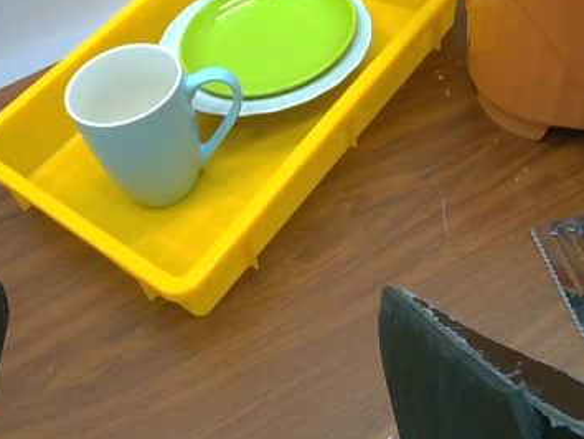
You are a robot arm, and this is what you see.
For this image, determine the depth of the point at (411,261). Report lengths in centimetres. A rough figure will do.
44
For this image, determine the depth of the pale-blue handle @ (233,106). Report lengths in centimetres. A rough figure will do.
45
For this image, determine the depth of the lime green plate @ (268,33). Report lengths in centimetres. A rough figure will do.
54
For this image, determine the depth of the point at (122,4). Report lengths in centimetres. A rough figure will do.
65
For this image, determine the depth of the point at (372,124). Report lengths in centimetres. A rough figure will do.
51
For this image, determine the depth of the point at (91,330). Report lengths in centimetres. A rough figure will do.
44
